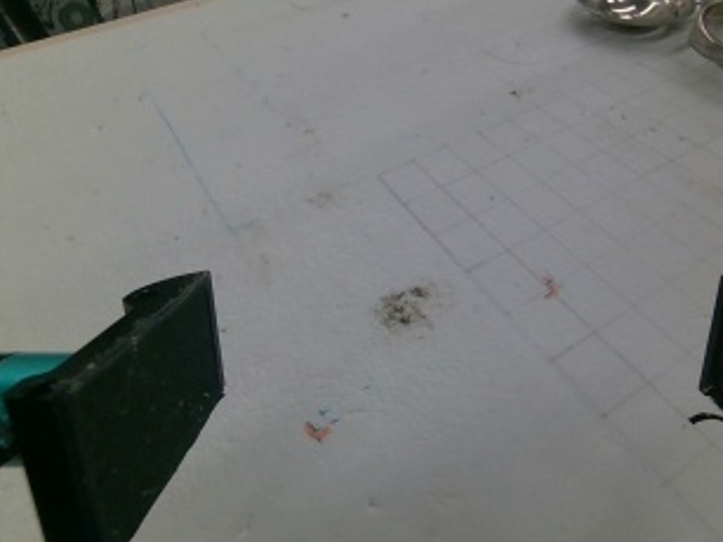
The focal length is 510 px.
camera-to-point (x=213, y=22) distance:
15 in
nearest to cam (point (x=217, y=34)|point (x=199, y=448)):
point (x=199, y=448)
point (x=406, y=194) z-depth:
9 in
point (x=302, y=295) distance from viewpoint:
8 in
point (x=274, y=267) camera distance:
8 in
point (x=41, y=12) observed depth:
54 in
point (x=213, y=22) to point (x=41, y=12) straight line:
52 in
